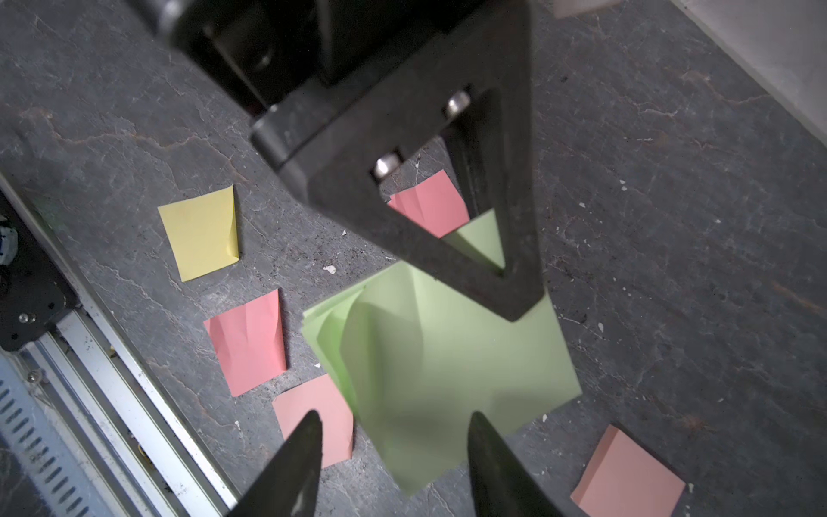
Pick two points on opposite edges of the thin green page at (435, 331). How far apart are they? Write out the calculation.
Actual size: about 6.0 cm
Endpoints: (395, 264), (483, 412)
Size in the image = sqrt((483 - 395)^2 + (412 - 264)^2) = 172 px
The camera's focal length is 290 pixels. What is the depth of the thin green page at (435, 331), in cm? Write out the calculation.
Distance from the camera = focal length * actual size / size in the image = 290 * 6.0 / 172 = 10.1 cm
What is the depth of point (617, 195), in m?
0.324
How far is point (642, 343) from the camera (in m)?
0.304
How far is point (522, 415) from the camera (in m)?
0.107
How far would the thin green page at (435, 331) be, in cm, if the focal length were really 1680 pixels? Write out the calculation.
Distance from the camera = focal length * actual size / size in the image = 1680 * 6.0 / 172 = 58.6 cm
